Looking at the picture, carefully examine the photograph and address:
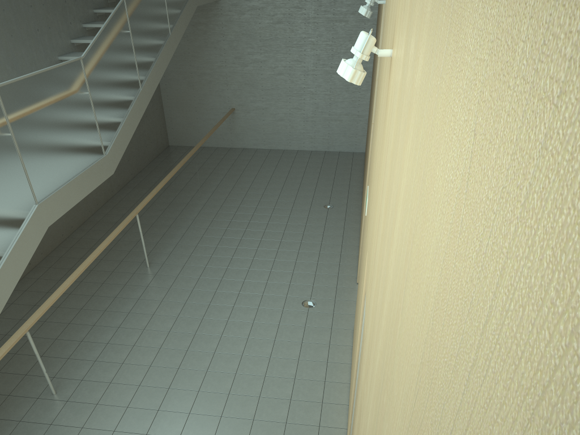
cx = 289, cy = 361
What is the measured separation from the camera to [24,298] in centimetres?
642

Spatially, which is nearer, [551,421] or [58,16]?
[551,421]

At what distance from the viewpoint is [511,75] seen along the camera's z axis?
0.30m

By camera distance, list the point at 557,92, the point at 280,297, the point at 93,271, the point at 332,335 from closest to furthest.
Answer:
the point at 557,92 → the point at 332,335 → the point at 280,297 → the point at 93,271

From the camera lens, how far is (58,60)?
7.20 metres

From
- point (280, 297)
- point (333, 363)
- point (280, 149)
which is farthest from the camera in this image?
point (280, 149)

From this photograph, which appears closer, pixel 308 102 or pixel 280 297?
pixel 280 297

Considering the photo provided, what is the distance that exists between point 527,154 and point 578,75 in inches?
2.3

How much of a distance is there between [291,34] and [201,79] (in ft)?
7.16

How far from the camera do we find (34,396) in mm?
4967

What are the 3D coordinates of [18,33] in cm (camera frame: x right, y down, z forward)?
(-358, -432, 634)

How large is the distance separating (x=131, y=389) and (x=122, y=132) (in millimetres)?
3442

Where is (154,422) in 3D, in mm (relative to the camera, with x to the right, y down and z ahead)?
(-1319, 596, 4679)

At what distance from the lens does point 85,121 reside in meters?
5.34

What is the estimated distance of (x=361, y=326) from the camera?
11.2ft

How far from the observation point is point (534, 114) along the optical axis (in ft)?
0.84

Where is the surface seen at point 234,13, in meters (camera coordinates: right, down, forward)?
(-1.12, -7.05, 9.76)

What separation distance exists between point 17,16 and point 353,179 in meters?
6.01

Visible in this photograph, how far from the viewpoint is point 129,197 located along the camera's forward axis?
9.09 m

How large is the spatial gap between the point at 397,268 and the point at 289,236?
709 cm

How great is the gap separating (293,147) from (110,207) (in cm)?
471

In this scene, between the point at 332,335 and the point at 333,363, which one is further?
the point at 332,335

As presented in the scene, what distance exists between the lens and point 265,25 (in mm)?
9808
